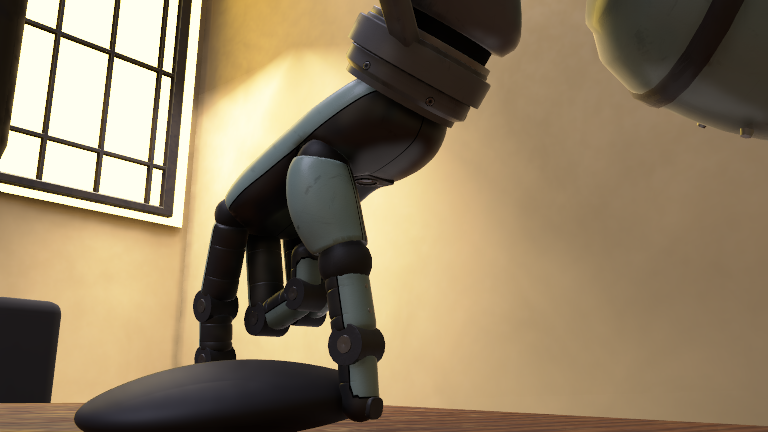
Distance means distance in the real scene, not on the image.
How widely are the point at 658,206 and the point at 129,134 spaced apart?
2266 mm

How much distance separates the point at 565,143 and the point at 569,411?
78.9 centimetres

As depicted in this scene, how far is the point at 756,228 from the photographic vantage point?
1.835 metres

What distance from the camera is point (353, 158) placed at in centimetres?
31.3

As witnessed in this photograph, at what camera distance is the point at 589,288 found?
2093 millimetres

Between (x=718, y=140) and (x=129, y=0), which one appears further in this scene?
(x=129, y=0)

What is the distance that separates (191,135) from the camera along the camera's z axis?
3524 millimetres

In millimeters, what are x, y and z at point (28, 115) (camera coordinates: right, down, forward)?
(-1407, -398, 2899)

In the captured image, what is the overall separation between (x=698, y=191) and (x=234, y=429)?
1.915 m

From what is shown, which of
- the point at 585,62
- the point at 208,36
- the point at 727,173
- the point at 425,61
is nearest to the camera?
the point at 425,61

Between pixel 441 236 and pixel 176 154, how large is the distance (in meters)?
1.505

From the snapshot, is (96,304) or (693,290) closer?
(693,290)

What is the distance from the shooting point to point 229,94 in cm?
342.0

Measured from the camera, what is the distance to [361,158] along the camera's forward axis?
314mm

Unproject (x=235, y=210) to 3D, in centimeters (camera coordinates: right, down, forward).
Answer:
(-6.8, -0.3, 33.5)

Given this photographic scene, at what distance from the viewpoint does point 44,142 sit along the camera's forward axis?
2.910m

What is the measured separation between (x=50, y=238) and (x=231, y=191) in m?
2.894

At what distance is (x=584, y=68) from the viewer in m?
2.233

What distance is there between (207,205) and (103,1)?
0.999 metres

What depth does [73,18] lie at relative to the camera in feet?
10.161

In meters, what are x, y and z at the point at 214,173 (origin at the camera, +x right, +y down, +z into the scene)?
(-0.783, -0.196, 3.382)

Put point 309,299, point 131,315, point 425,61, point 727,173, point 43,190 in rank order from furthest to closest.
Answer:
point 131,315 → point 43,190 → point 727,173 → point 309,299 → point 425,61

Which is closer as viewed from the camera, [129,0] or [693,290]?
[693,290]
